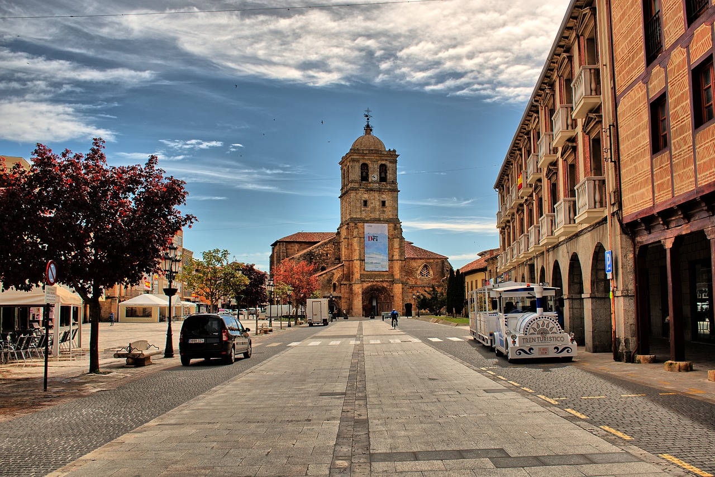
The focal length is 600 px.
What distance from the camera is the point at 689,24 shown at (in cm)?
1235

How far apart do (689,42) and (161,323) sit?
187 ft

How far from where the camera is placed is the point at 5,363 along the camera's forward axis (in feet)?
59.5

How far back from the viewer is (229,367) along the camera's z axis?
57.2 ft

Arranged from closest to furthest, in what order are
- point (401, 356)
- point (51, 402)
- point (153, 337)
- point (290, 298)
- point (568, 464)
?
point (568, 464), point (51, 402), point (401, 356), point (153, 337), point (290, 298)

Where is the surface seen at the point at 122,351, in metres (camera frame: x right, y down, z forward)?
(-8.24, 3.97, 21.16)

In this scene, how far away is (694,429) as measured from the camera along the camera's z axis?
725 centimetres

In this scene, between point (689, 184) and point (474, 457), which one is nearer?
point (474, 457)

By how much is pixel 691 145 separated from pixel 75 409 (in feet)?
41.2

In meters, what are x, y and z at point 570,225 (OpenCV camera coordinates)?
(6.84, -0.40, 19.39)

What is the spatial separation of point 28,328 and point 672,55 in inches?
921

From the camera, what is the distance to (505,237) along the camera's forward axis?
41406 millimetres

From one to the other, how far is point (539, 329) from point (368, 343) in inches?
464

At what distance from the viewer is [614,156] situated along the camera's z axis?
53.5 ft

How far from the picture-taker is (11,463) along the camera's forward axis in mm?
6355

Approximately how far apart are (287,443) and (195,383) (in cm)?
711

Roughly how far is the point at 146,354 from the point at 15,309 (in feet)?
27.6

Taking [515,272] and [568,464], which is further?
[515,272]

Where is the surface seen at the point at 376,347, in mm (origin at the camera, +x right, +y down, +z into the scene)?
(742, 4328, 23891)

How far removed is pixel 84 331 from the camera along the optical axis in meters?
39.2

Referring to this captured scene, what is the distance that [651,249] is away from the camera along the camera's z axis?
2248 centimetres

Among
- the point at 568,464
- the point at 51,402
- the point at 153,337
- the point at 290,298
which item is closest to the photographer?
the point at 568,464

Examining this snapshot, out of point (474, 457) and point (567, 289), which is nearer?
point (474, 457)
